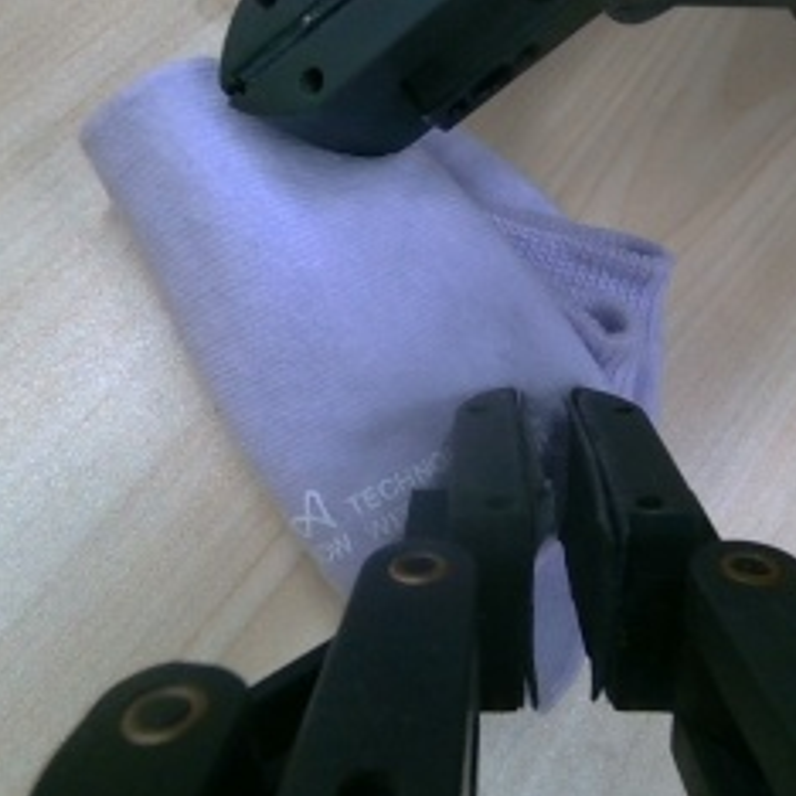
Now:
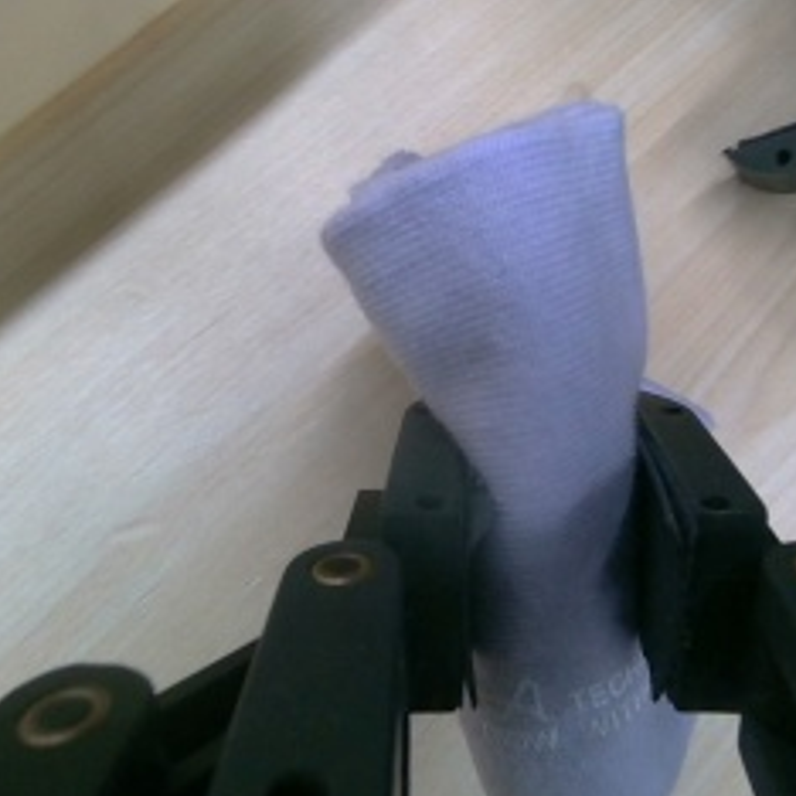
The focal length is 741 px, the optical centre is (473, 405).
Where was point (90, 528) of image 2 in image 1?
out of view
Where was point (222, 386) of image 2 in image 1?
out of view
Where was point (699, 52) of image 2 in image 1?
out of view
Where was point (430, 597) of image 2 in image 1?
on the gripper
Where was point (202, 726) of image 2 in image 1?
on the gripper
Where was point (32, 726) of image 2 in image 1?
on the gripper
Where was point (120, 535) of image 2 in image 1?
out of view
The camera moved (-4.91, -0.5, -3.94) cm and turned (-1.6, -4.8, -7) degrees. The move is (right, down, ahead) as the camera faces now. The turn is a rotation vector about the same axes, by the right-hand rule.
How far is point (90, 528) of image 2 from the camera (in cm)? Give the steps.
Same point in image 1: out of view, so can't triangulate
Depth ≈ 13.4 cm
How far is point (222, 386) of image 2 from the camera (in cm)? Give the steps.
Same point in image 1: out of view, so can't triangulate
Depth ≈ 14.0 cm
